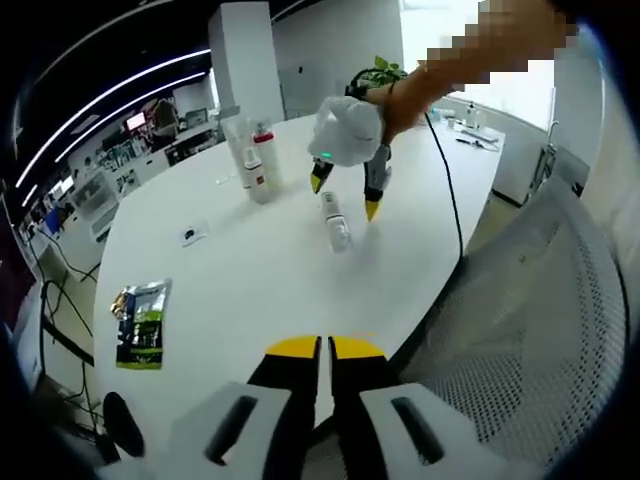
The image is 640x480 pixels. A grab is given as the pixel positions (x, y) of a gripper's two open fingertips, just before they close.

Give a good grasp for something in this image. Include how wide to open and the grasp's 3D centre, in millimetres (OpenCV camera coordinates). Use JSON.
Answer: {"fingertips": [[318, 224], [347, 219]], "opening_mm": 47, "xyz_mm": [15, -30, 338]}

